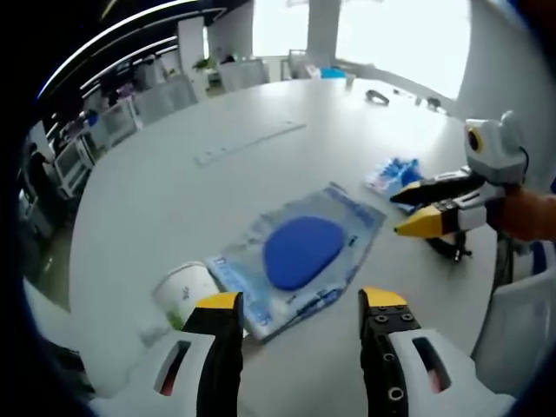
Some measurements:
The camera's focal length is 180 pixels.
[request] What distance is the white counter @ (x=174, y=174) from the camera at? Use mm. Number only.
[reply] 324
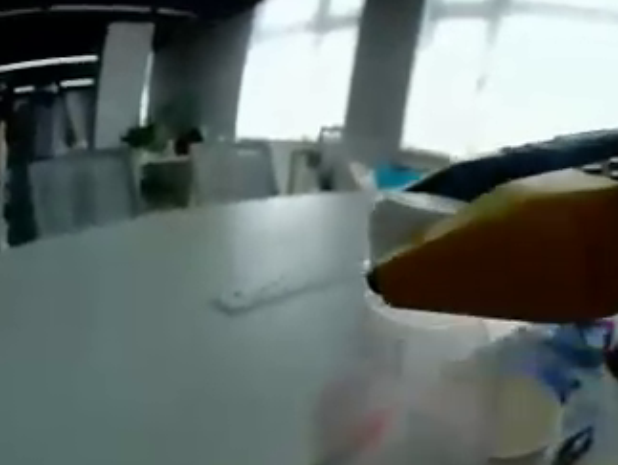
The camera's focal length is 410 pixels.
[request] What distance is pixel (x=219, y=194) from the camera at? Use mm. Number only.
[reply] 1609
